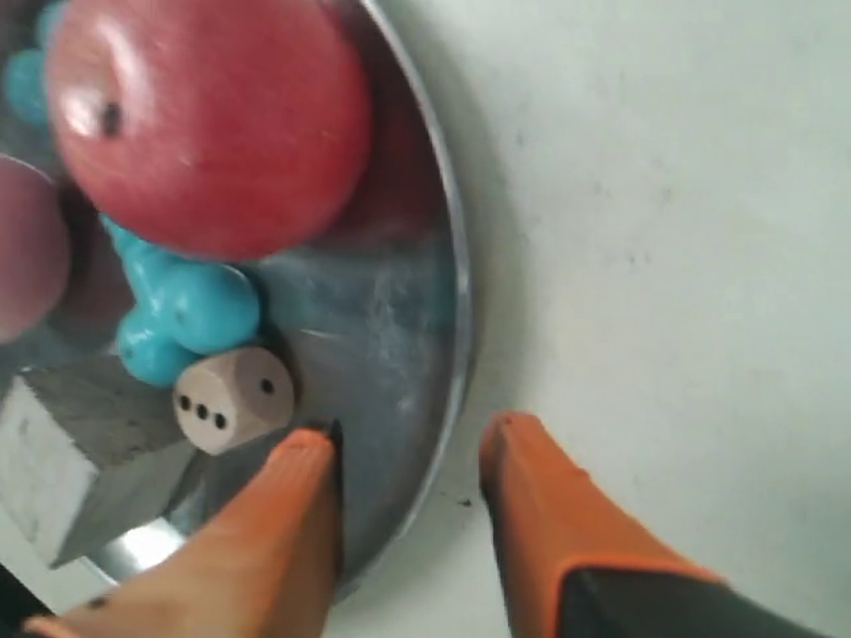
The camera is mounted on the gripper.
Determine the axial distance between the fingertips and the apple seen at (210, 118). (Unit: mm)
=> Approximately 47 millimetres
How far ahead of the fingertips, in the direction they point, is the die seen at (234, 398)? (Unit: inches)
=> Approximately 3.0 inches
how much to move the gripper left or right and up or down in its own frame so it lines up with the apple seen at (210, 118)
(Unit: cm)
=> 4.5 centimetres left; 5.7 centimetres up
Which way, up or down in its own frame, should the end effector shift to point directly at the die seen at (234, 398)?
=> Down
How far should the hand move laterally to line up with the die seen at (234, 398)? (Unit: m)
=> 0.057 metres left
